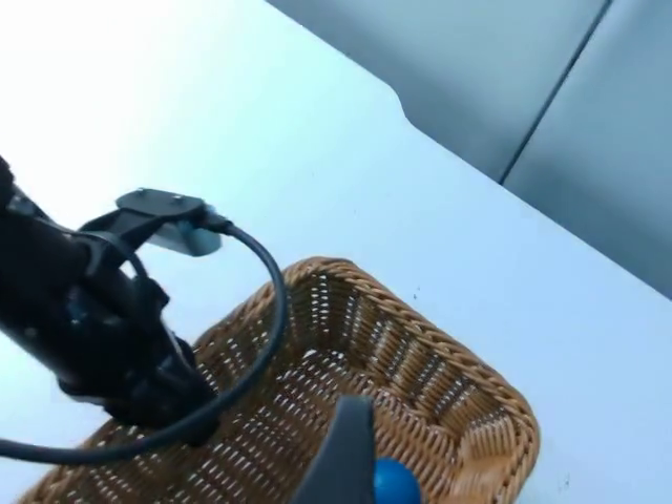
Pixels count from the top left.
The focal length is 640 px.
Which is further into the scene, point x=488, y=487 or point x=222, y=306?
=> point x=222, y=306
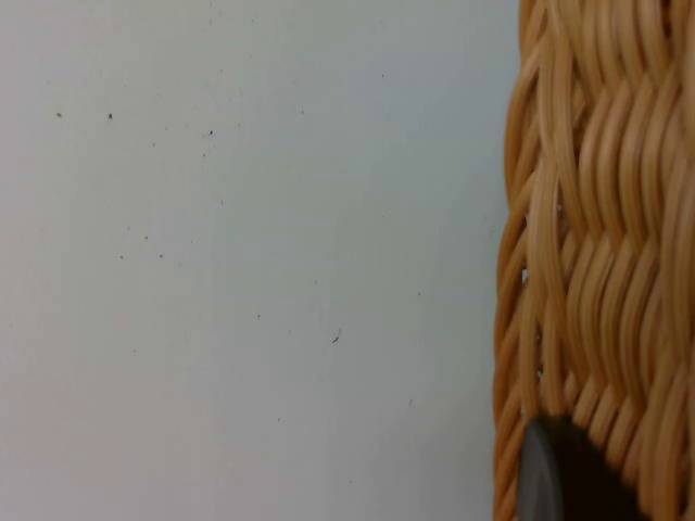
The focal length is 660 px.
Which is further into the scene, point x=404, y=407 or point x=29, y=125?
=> point x=404, y=407
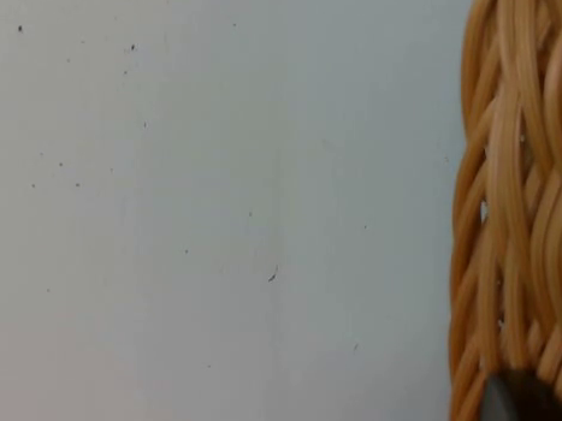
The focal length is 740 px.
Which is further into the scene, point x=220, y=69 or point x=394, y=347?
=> point x=394, y=347
